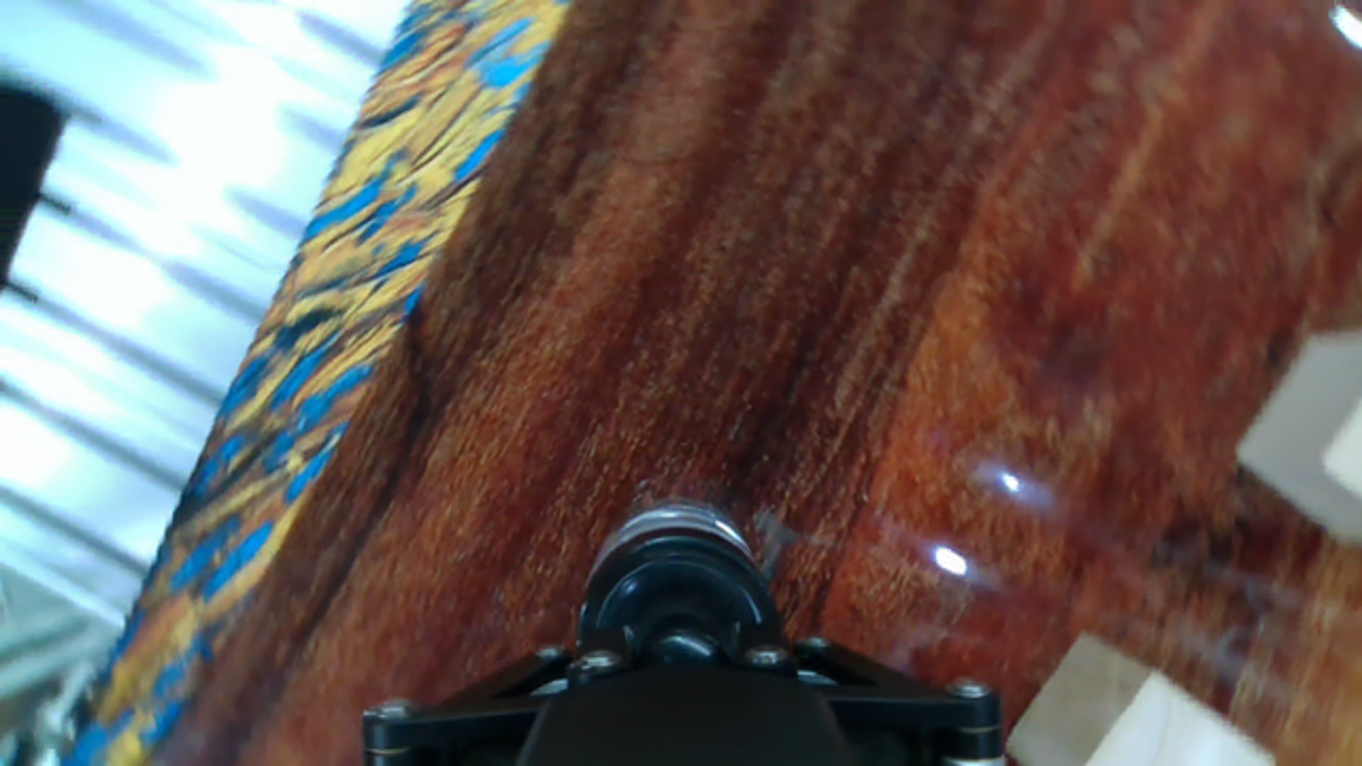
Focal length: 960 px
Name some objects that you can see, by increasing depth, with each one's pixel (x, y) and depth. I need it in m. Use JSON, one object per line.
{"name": "white beige block", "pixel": [1101, 707], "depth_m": 0.364}
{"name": "black object", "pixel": [30, 126], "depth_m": 0.395}

